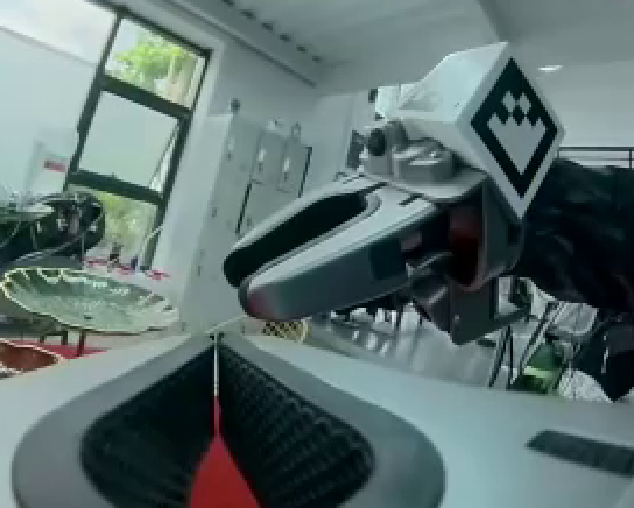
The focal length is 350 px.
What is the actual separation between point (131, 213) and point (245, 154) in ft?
3.851

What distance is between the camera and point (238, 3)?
2.487 m

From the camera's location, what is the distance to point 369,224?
17.7 centimetres

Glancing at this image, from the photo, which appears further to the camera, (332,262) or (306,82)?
(306,82)

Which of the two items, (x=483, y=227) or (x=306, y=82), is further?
(x=306, y=82)

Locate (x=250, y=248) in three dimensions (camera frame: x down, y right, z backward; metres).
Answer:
(-0.003, -0.043, -0.233)

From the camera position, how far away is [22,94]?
1835mm

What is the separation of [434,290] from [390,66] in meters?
3.312

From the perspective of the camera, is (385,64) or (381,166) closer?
(381,166)

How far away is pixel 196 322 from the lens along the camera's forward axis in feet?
8.802

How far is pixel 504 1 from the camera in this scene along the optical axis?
2.037 meters

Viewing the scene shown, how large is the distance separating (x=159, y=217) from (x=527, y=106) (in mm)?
3218

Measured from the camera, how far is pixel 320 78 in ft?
11.553

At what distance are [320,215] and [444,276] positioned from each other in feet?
0.277

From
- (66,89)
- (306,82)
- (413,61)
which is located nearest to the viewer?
(66,89)

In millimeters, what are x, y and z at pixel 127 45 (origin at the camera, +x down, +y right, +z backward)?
(-1731, -1555, -2308)

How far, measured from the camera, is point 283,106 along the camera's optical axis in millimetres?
3354

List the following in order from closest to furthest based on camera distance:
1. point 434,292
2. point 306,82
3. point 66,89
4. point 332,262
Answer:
point 332,262
point 434,292
point 66,89
point 306,82

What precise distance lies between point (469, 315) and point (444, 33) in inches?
123.58

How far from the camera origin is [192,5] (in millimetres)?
2254

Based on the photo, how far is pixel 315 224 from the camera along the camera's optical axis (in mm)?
239

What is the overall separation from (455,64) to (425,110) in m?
0.047

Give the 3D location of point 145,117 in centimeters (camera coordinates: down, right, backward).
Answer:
(-115.5, -146.6, -264.3)
